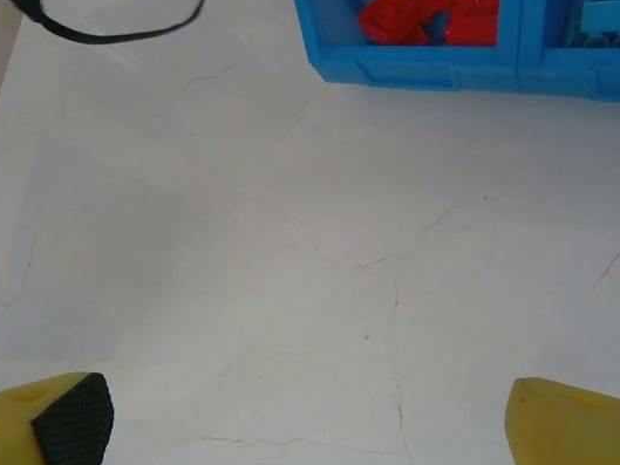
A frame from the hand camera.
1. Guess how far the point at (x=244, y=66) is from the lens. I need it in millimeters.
467
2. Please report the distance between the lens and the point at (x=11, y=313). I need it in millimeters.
544
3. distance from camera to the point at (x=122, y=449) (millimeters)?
415
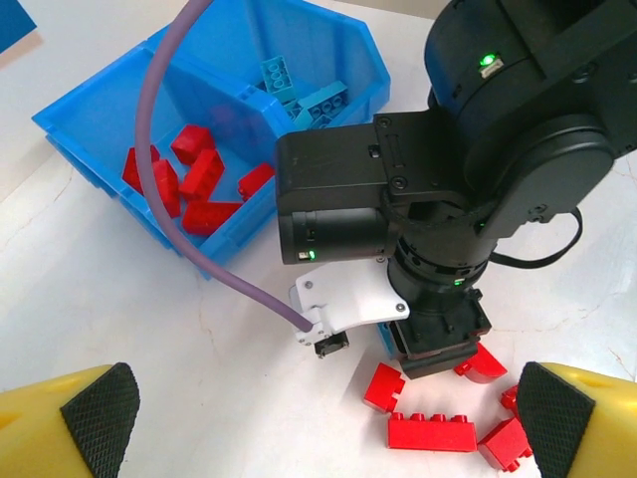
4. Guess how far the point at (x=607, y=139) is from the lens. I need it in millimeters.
124
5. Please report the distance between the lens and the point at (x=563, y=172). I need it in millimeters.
127
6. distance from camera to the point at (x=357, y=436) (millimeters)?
319
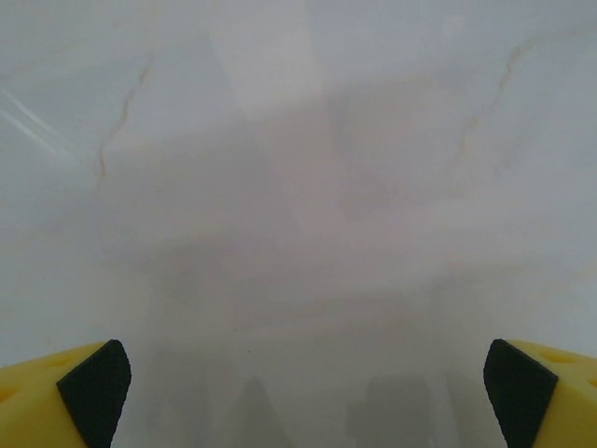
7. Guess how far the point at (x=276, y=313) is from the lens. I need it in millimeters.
143
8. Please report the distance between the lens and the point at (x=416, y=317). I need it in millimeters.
131
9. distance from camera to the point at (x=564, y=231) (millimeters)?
134
